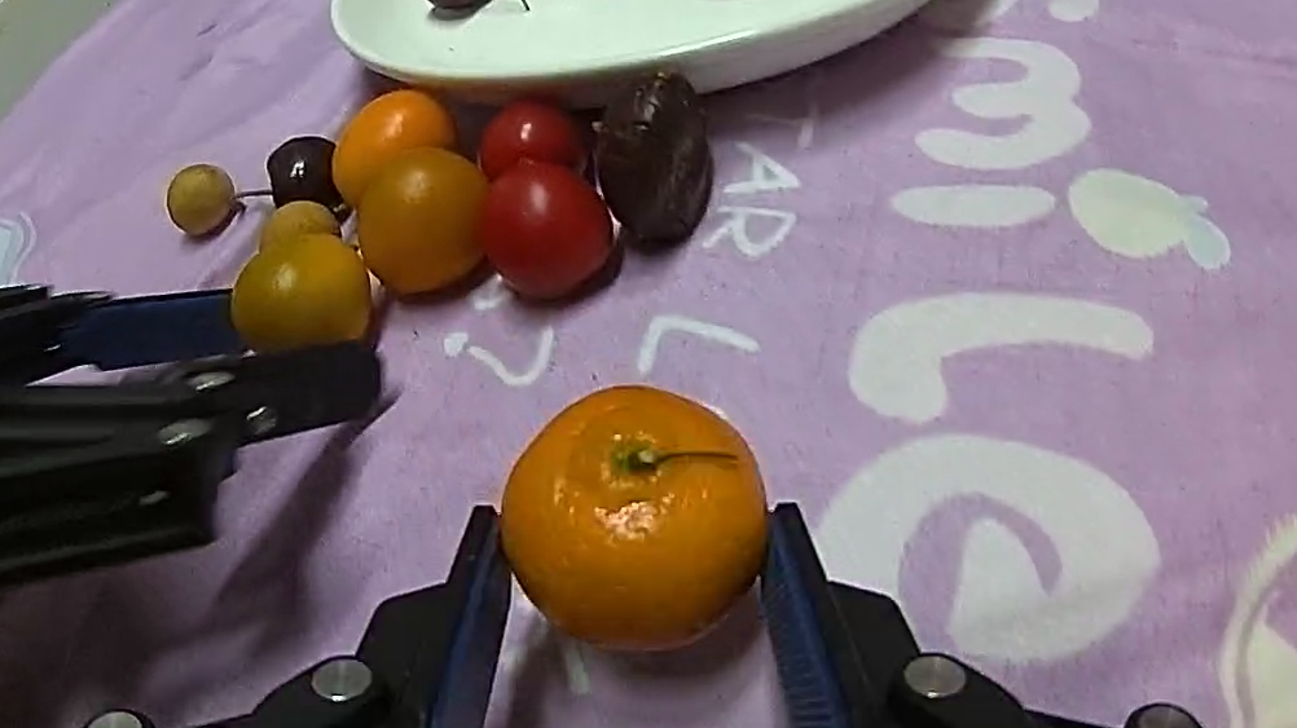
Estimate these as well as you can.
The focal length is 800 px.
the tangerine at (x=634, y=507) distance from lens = 0.102 m
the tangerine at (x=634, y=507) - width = 0.037 m
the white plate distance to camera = 0.270 m
